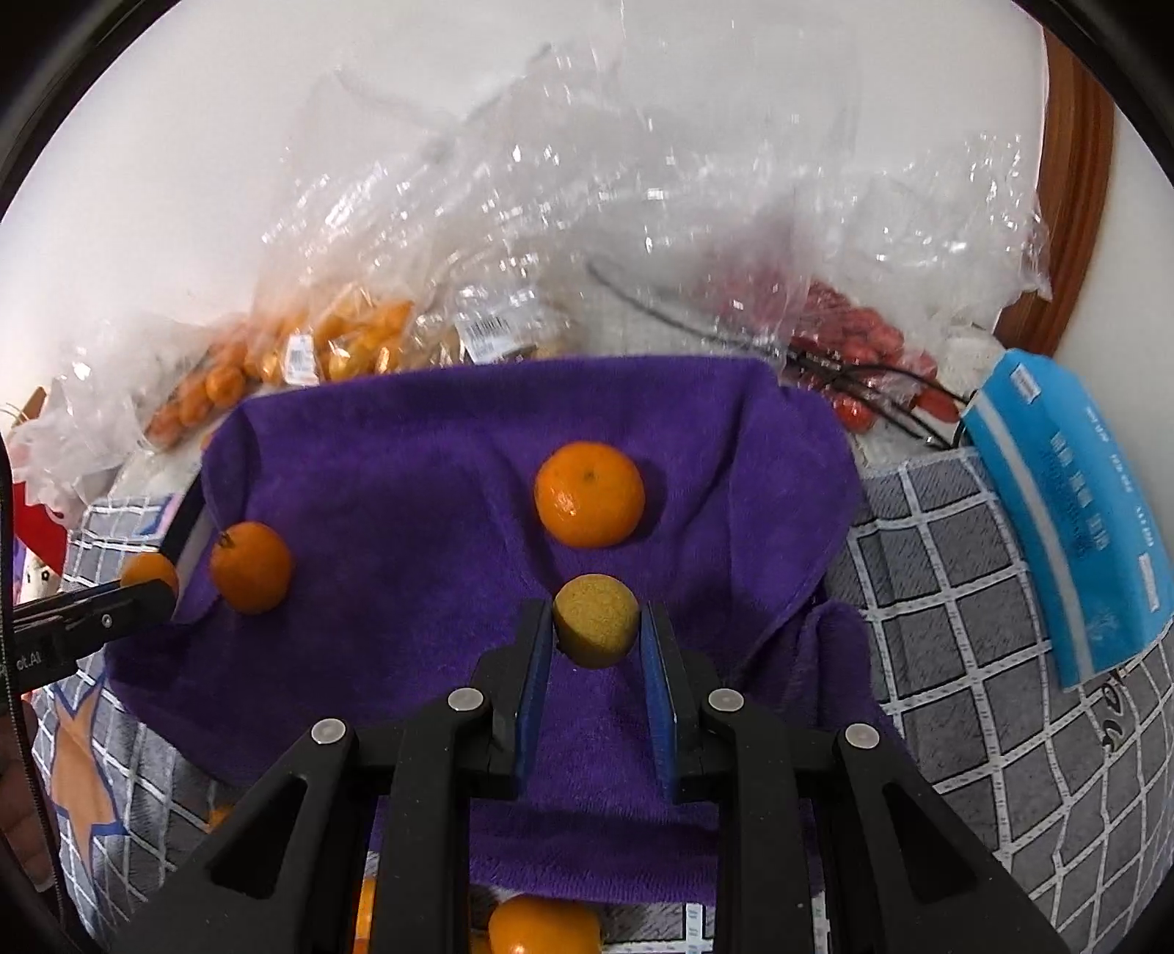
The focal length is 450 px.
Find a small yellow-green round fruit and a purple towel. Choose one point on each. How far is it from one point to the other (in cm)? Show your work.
Small yellow-green round fruit: at (596, 610), depth: about 11.3 cm
Purple towel: at (393, 488), depth: about 21.1 cm
Difference in the image plane: about 10.7 cm
Depth difference = 21.1 - 11.3 = 9.8 cm
Total distance = sqrt(difference in the image plane^2 + depth difference^2) = sqrt(10.7^2 + 9.8^2) = 14.5 cm
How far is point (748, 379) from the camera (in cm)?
18.9
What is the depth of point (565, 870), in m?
0.088
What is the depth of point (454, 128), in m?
0.200
